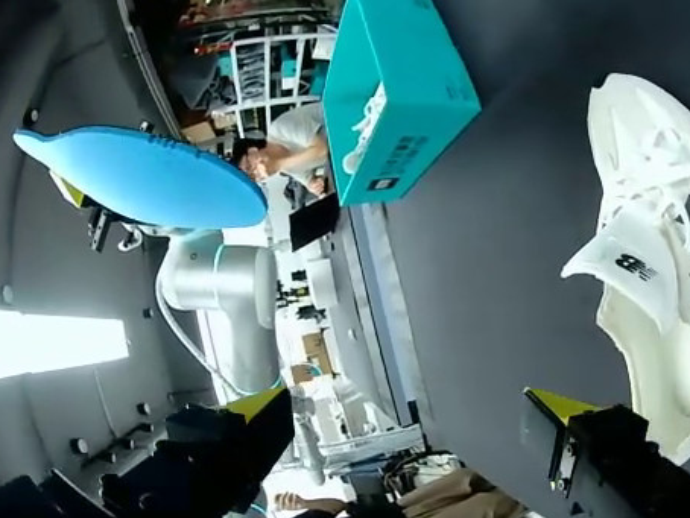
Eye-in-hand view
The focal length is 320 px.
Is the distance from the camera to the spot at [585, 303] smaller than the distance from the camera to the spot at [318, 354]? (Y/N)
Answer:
Y.
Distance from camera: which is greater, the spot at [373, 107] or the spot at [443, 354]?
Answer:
The spot at [443, 354].
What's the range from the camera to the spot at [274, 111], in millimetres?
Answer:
Approximately 4334 millimeters.
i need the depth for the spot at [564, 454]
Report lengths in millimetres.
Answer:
Approximately 61 millimeters.
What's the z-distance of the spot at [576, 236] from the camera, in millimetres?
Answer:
Approximately 264 millimeters.
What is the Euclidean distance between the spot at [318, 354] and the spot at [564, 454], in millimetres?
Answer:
Approximately 4492 millimeters.
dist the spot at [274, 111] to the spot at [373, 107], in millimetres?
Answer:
Approximately 4459 millimeters.
